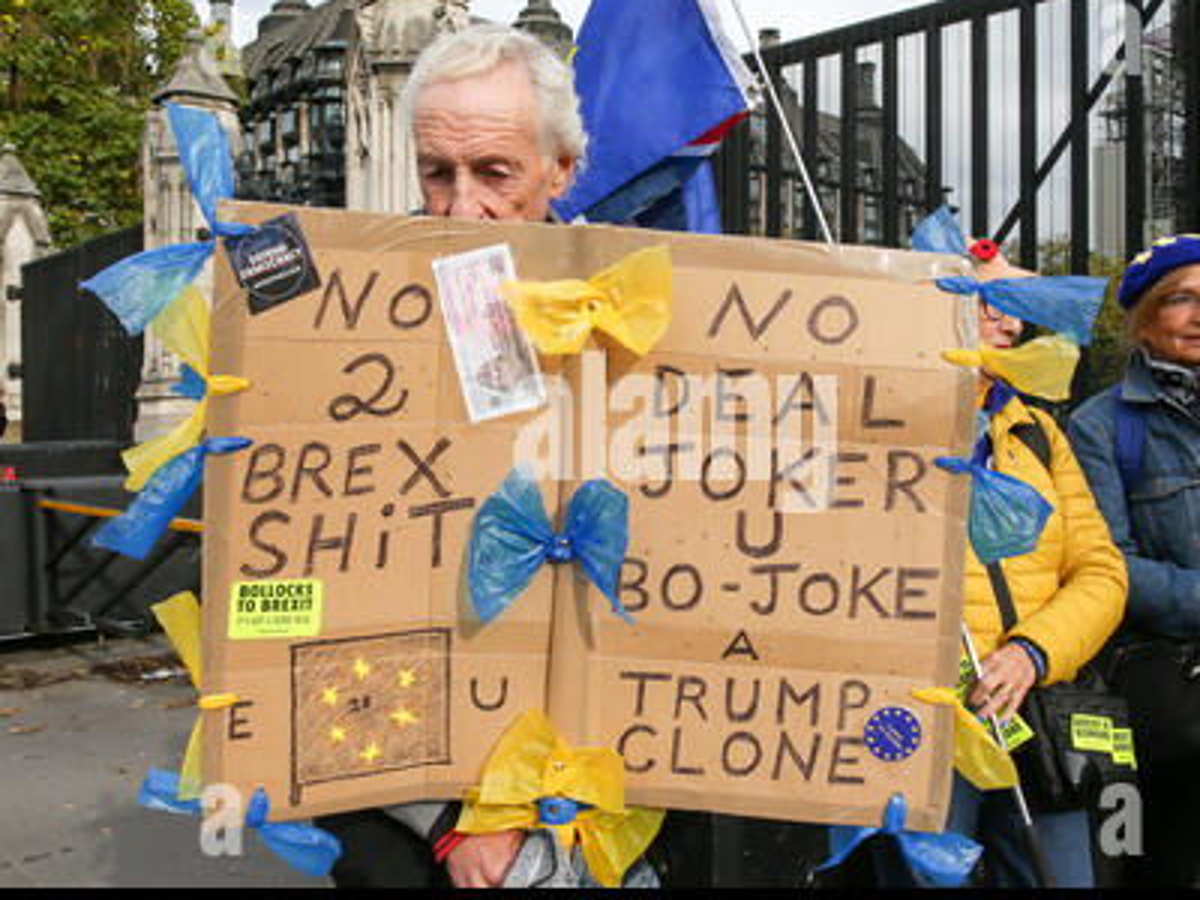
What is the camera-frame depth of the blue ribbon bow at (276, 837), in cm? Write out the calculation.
Edge pixels: (146, 775), (338, 856)
Physical size across the line of sight ≈ 28.6 cm
Size in the image = √((338 - 146)² + (856 - 775)²) = 208 px
Focal length ≈ 1070 px
Distance from the camera = focal length × physical size / size in the image = 1070 × 28.6 / 208 = 147.1 cm
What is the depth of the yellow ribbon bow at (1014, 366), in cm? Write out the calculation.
Edge pixels: (946, 350), (1072, 381)
Physical size across the line of sight ≈ 18.1 cm
Size in the image = √((1072 - 946)² + (381 - 350)²) = 130 px
Distance from the camera = focal length × physical size / size in the image = 1070 × 18.1 / 130 = 149.0 cm
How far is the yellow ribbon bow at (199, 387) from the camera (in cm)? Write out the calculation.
Edge pixels: (198, 286), (133, 492)
Physical size across the line of sight ≈ 29.2 cm
Size in the image = √((198 - 133)² + (492 - 286)²) = 216 px
Distance from the camera = focal length × physical size / size in the image = 1070 × 29.2 / 216 = 144.6 cm
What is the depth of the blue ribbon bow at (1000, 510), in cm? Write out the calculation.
Edge pixels: (952, 456), (998, 561)
Physical size across the line of sight ≈ 16.4 cm
Size in the image = √((998 - 952)² + (561 - 456)²) = 115 px
Distance from the camera = focal length × physical size / size in the image = 1070 × 16.4 / 115 = 152.6 cm
